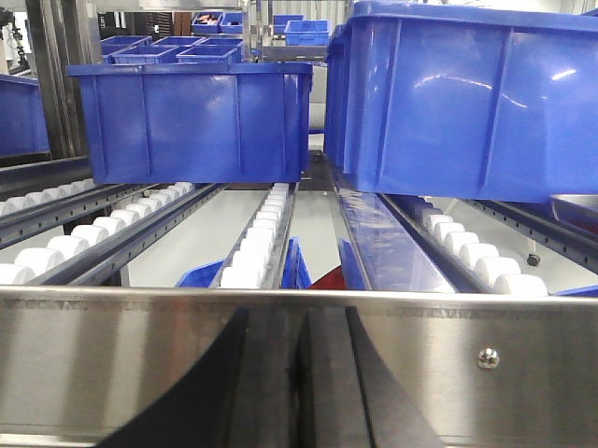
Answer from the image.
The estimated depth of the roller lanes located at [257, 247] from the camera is 0.35 m.
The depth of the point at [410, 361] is 0.19 m.
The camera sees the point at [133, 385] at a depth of 0.19 m.
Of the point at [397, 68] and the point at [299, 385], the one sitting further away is the point at [397, 68].
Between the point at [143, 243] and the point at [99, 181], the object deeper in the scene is the point at [99, 181].
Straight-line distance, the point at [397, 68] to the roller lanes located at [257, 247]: 0.21 m.
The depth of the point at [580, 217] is 0.42 m.
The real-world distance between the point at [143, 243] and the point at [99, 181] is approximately 0.31 m.
